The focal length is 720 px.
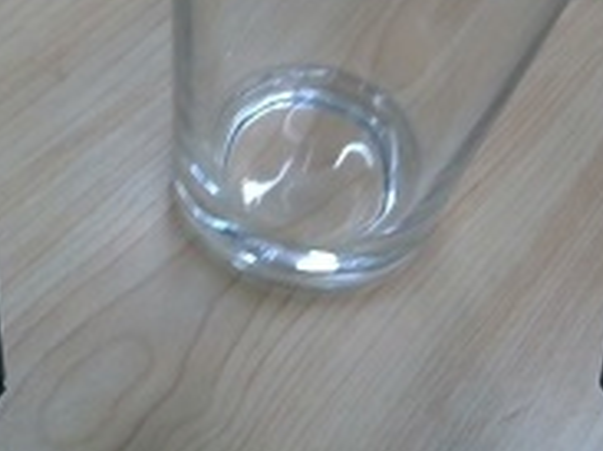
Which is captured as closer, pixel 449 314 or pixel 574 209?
pixel 449 314

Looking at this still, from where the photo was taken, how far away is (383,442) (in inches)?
5.12

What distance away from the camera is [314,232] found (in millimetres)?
141

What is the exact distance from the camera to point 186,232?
148 mm

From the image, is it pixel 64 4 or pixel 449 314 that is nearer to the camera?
pixel 449 314

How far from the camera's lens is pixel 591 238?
0.541ft

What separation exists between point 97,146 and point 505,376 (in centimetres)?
9.8

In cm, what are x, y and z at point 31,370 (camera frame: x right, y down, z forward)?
(-4.9, 2.6, 12.5)

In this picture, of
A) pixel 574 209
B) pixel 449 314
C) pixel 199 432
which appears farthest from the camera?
pixel 574 209

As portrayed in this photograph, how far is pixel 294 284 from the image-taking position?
5.70 inches

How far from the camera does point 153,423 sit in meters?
0.124

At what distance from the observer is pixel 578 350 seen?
0.148m

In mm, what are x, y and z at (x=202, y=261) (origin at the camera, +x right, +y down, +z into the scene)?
(-20, 7, 144)

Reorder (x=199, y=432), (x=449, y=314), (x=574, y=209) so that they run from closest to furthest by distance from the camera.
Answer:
(x=199, y=432) → (x=449, y=314) → (x=574, y=209)

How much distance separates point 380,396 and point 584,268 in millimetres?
57

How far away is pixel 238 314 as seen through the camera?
0.139 metres

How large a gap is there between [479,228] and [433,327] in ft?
0.093

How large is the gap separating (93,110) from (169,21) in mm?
36

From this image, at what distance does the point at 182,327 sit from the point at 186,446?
0.023 metres

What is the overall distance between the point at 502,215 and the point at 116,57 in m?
0.098

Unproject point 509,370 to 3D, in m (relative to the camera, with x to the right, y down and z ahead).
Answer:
(0.040, 0.028, 0.143)

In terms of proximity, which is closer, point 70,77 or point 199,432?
point 199,432

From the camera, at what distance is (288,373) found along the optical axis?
0.441ft
